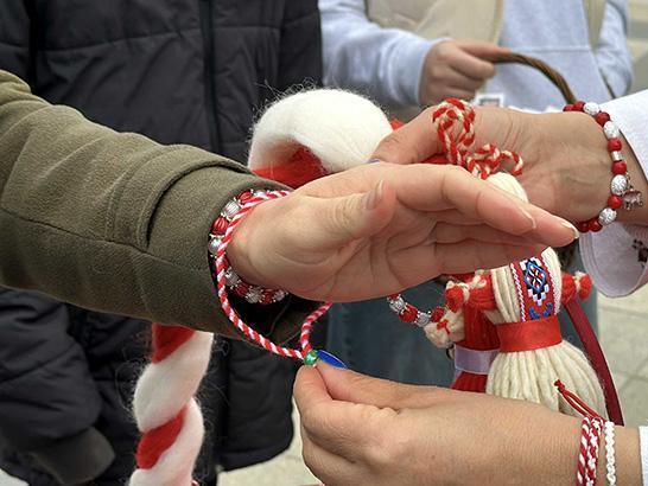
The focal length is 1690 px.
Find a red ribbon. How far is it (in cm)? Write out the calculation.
Location: (528, 334)
Opposite edges: (500, 339), (559, 330)
Span in the image = sqrt((559 - 500)^2 + (339 - 330)^2) = 60 px
Real span: about 3.3 cm
Distance from the camera = focal length * real span / span in the image = 1690 * 3.3 / 60 = 93.0 cm
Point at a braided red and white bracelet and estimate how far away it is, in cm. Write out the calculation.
Location: (224, 275)
Opposite edges: (224, 206), (305, 363)
Span in the image = sqrt((305 - 224)^2 + (363 - 206)^2) = 177 px
Real span: about 9.2 cm
Distance from the camera = focal length * real span / span in the image = 1690 * 9.2 / 177 = 87.8 cm
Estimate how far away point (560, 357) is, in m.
0.943
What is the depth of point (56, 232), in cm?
94.4
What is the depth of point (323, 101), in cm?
94.5
